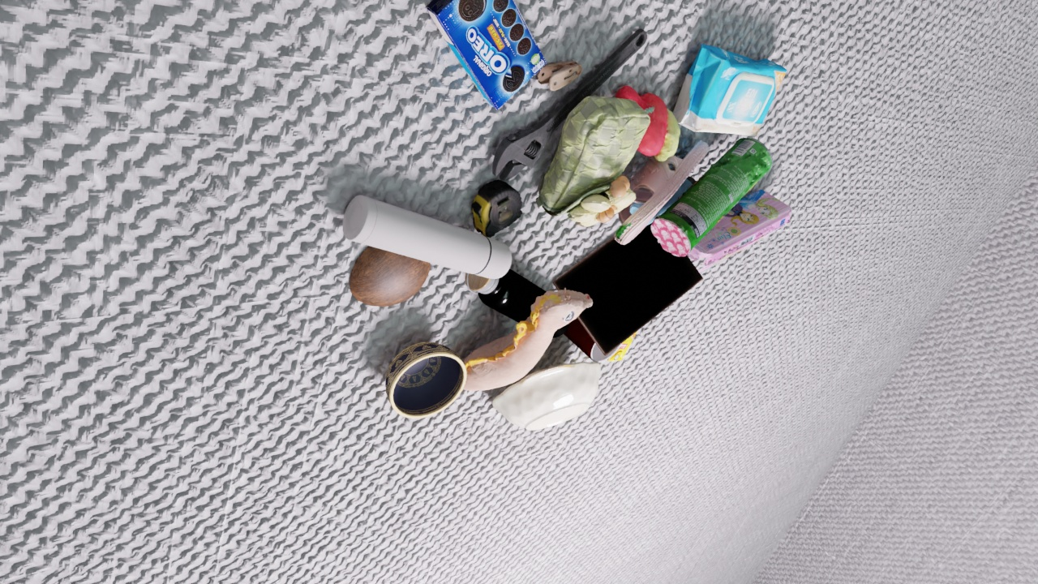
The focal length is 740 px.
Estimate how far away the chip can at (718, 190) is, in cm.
114.9
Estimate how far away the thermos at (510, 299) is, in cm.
106.7
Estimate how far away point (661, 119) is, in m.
1.002
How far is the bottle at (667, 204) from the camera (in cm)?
117.8
